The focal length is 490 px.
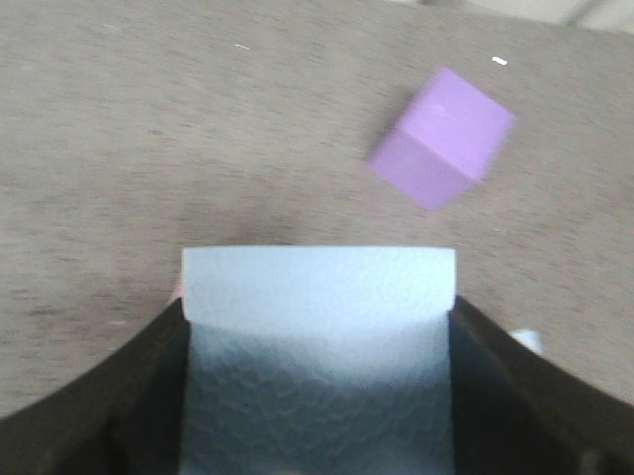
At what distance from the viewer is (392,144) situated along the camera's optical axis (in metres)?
0.311

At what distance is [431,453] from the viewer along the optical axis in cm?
10.2

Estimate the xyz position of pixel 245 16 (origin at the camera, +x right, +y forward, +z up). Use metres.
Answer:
(-0.053, 0.358, 0.164)

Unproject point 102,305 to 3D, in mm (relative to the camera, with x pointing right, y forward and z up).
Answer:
(-122, 281, -38)

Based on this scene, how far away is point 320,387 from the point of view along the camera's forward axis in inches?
3.81

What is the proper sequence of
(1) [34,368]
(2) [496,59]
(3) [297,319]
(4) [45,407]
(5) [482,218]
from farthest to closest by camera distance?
(2) [496,59], (5) [482,218], (1) [34,368], (3) [297,319], (4) [45,407]

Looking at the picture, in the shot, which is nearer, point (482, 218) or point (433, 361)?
point (433, 361)

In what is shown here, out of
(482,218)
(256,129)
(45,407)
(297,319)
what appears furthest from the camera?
(482,218)

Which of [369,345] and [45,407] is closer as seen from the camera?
[45,407]

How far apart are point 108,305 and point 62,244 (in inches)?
1.75

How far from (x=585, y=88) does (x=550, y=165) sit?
0.309ft

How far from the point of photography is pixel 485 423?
8.8 cm

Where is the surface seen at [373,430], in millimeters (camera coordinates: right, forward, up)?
(11, 98, -38)

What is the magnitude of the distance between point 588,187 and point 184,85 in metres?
0.323

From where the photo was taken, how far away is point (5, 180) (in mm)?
285

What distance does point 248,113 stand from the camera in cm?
33.7

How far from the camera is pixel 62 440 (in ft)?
0.209

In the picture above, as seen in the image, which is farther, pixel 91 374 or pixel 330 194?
pixel 330 194

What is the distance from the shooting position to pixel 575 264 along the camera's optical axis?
372mm

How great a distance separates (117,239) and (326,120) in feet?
0.534

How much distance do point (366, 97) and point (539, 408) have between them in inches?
12.60

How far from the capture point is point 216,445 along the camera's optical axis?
0.099 meters

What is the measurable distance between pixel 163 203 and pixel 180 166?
1.07 inches
